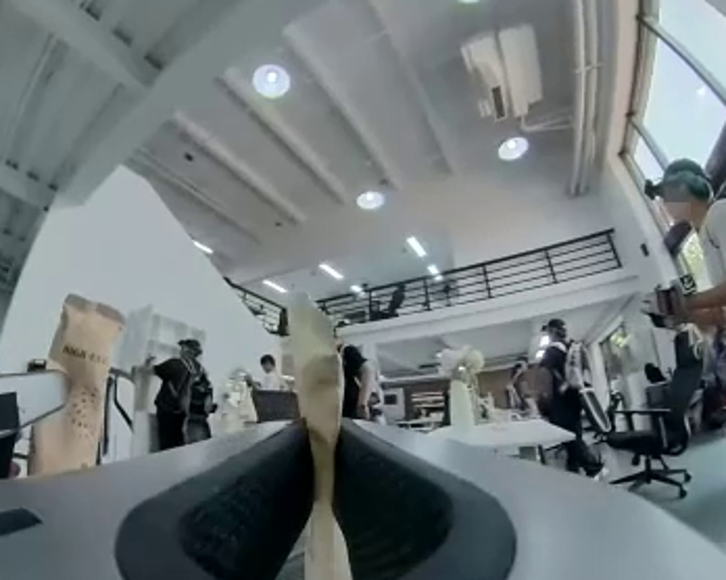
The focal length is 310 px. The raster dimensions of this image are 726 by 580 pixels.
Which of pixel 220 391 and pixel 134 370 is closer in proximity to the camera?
pixel 134 370

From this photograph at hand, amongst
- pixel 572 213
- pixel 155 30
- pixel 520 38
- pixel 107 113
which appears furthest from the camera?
pixel 572 213

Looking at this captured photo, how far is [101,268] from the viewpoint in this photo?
2.590 m

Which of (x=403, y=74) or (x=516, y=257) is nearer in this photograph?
(x=403, y=74)

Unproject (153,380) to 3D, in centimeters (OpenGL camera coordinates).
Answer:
(-230.5, -105.4, -301.4)

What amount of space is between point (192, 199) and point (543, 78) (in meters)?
8.102

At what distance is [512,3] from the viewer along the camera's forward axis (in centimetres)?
332.9

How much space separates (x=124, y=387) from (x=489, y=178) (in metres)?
7.491

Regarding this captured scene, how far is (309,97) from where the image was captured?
526.6cm

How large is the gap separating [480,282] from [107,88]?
255.36 inches

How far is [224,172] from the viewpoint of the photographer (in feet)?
21.772

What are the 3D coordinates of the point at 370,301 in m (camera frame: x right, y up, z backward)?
(0.172, -0.267, -7.298)

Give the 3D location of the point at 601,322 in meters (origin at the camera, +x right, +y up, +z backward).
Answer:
(5.260, -0.769, -6.179)

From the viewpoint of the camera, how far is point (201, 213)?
772.7 cm

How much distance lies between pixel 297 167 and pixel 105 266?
17.123 feet

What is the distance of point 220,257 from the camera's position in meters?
8.862

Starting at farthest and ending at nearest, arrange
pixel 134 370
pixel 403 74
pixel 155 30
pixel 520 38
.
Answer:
pixel 403 74, pixel 520 38, pixel 134 370, pixel 155 30

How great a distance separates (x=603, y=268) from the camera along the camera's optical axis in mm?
5321

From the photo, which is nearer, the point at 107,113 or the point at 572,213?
the point at 107,113

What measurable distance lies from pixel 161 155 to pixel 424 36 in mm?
5891

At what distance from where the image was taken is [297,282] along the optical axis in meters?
8.876

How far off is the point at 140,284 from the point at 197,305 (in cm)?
96.1

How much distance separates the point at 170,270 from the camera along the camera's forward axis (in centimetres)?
367.0
